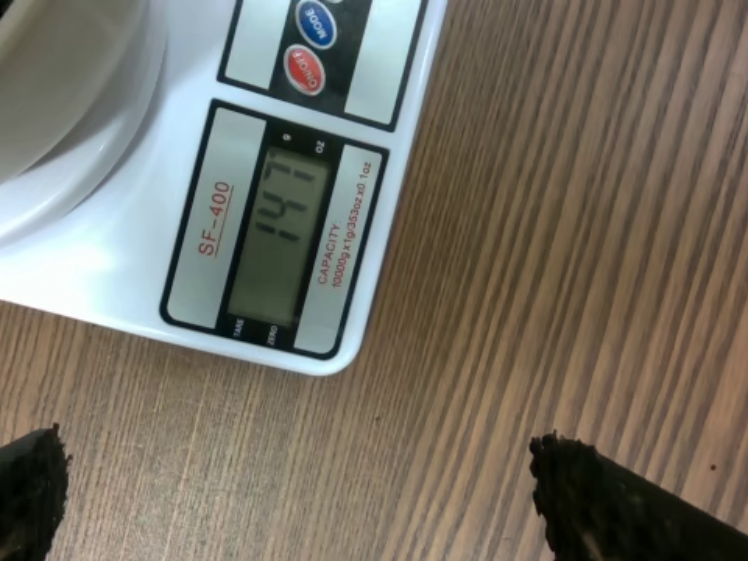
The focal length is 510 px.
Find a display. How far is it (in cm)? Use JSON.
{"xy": [296, 173], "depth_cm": 15.3}
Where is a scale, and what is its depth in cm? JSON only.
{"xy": [189, 232], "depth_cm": 15.0}
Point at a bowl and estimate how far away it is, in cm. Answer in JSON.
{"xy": [2, 114], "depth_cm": 8.0}
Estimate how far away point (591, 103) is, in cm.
17.0
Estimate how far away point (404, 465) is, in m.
0.175
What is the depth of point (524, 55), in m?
0.170
